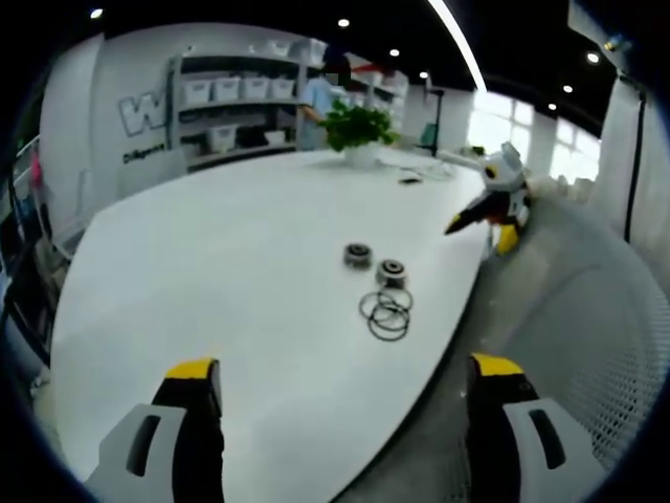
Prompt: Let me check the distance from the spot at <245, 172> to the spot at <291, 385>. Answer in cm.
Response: 87.2 centimetres

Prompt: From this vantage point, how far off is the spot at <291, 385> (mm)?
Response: 167 millimetres

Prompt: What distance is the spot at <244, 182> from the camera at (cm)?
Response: 68.1 centimetres

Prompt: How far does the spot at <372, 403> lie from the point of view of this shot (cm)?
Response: 15.7 centimetres

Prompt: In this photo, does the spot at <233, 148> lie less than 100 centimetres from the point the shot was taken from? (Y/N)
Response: N

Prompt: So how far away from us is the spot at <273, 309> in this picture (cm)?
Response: 23.9 centimetres

